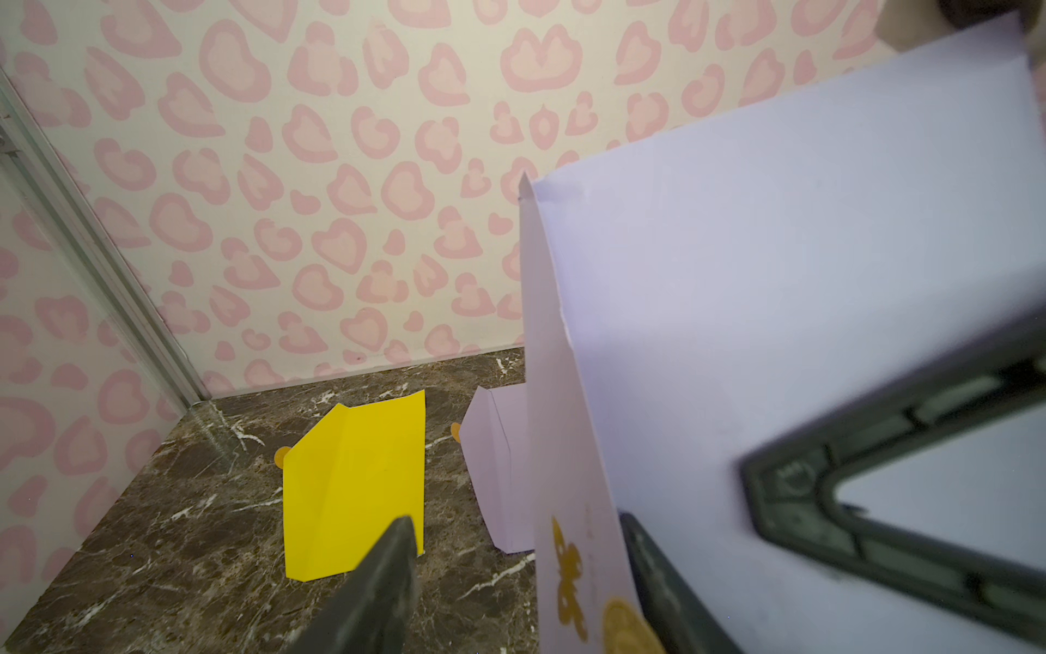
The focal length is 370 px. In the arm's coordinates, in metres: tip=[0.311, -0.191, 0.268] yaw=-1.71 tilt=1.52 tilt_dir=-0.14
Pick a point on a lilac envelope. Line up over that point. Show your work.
Lilac envelope: pixel (496, 448)
Going straight down, the gripper lands: below the picture
Error right in the picture ≈ -0.027 m
Error up in the picture ≈ 0.258 m
Picture right, in the arm's axes = (cos(yaw), sin(yaw)) = (cos(-1.71), sin(-1.71)) = (-0.139, -0.990)
Picture up, in the arm's axes = (-sin(yaw), cos(yaw)) = (0.990, -0.139)
Move = error right × picture right + error up × picture up = -0.027 × (-0.139, -0.990) + 0.258 × (0.990, -0.139) = (0.259, -0.009) m
Goal = tip + move = (0.311, -0.191) + (0.259, -0.009) = (0.570, -0.200) m
Distance to move = √(0.259² + (-0.009)²) = 0.259 m
Lined up already (within 0.02 m)? 0.259 ≥ 0.02, so no
